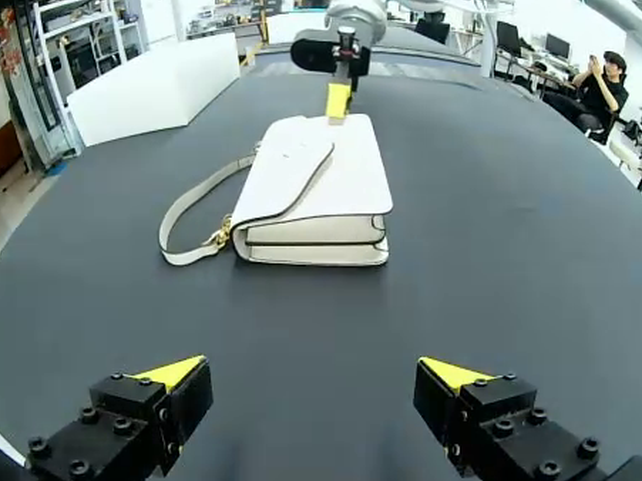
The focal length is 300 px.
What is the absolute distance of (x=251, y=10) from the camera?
3.956 m

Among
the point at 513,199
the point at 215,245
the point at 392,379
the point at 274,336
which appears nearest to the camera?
the point at 392,379

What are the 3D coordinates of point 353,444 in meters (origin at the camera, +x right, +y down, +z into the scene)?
(0.023, 0.134, 0.165)

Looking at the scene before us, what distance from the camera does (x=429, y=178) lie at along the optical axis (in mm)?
375

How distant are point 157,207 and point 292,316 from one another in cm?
24.6

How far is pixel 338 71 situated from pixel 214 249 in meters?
0.290

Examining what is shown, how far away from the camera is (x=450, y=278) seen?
0.261 meters

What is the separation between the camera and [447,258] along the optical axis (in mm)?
277

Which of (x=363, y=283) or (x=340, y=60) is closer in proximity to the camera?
(x=363, y=283)

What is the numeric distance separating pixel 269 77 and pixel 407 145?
1.766ft

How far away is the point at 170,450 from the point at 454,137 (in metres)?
0.549

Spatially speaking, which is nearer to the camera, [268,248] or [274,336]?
[274,336]

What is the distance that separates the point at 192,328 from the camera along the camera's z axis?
23.0 centimetres

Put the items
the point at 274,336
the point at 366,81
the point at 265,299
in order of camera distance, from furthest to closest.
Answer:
the point at 366,81, the point at 265,299, the point at 274,336

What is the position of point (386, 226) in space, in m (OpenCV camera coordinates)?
(0.068, -0.014, 0.309)

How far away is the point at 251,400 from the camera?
0.188 m

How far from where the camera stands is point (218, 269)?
10.80 inches

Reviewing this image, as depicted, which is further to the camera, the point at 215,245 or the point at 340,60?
the point at 340,60

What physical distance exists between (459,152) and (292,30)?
133.2 centimetres

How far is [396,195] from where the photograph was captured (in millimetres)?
347

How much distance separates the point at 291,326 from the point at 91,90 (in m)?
0.658

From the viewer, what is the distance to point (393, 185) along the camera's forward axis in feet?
1.190

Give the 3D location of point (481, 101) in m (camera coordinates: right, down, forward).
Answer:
(0.417, -0.365, 0.642)
